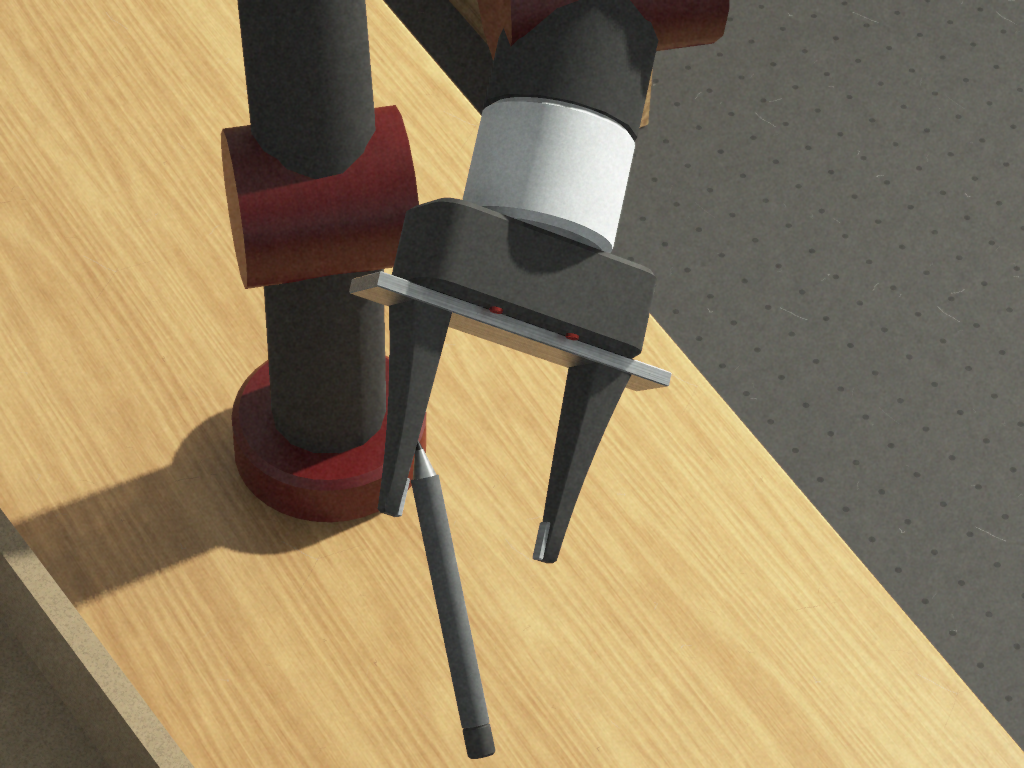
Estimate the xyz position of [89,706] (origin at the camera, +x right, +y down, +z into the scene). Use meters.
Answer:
(-0.207, 0.158, 1.407)

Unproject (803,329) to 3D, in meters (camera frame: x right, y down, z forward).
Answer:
(0.252, -0.047, 2.474)

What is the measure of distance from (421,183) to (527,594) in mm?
309

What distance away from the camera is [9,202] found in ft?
5.528

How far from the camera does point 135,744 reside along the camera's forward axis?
1362 millimetres

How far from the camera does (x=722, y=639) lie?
148.9 cm

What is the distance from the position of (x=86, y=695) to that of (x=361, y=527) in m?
0.197

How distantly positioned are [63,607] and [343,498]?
180mm

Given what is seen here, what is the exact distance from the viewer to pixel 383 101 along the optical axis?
1.748 meters

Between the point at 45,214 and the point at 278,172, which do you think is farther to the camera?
the point at 45,214

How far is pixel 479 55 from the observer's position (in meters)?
2.692

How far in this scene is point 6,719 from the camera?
144.3cm

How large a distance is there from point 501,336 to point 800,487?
129.5 centimetres

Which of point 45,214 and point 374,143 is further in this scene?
point 45,214

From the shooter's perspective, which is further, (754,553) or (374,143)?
(754,553)

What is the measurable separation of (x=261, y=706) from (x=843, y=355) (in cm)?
109.7

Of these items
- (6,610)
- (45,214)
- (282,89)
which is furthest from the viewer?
(45,214)

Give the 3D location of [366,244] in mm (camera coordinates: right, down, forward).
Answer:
(-71, -68, 1392)

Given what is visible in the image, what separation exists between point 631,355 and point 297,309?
37.1 centimetres

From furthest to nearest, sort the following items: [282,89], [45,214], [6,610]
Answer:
[45,214], [6,610], [282,89]

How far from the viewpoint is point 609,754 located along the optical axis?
1.441m

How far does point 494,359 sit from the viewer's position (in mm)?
1613

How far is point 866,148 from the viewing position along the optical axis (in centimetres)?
262.2
